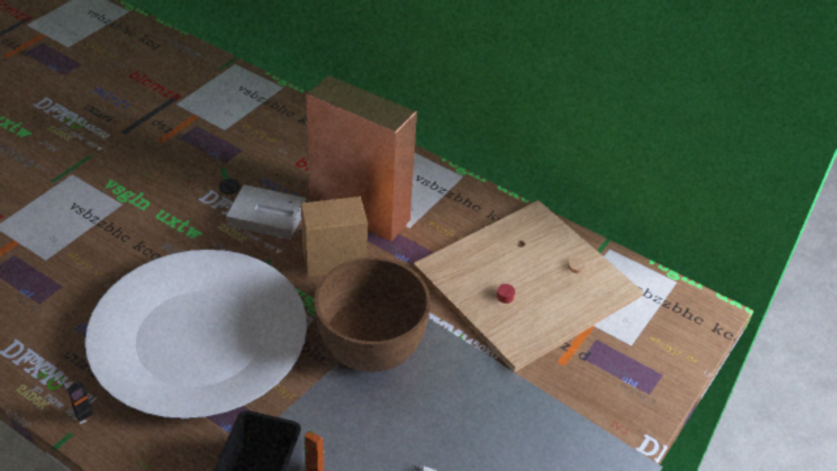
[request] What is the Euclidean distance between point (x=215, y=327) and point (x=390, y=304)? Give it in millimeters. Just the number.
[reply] 210
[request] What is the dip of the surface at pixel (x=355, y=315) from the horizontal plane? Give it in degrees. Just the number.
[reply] 0
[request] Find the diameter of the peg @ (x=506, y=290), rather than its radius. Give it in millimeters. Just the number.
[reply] 22
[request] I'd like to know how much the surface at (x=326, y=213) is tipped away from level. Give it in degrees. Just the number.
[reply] 0
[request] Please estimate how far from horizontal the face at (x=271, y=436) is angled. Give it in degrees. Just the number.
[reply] 90
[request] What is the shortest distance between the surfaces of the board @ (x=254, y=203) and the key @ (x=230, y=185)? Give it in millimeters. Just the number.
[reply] 11
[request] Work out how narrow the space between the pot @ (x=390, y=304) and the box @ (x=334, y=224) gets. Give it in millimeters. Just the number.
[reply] 40
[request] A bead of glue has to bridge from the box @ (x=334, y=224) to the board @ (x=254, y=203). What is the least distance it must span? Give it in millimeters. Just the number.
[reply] 25
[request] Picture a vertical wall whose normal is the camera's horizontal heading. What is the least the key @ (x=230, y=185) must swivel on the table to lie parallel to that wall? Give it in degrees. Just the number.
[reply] 52
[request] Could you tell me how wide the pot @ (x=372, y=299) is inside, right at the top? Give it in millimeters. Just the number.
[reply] 124
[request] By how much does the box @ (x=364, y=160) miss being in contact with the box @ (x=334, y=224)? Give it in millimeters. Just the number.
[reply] 24
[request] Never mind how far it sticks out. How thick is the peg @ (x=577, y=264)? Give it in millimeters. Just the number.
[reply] 21
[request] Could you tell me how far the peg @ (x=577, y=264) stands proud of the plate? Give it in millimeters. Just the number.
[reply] 7
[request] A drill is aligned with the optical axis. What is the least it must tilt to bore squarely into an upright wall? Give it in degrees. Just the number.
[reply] 45
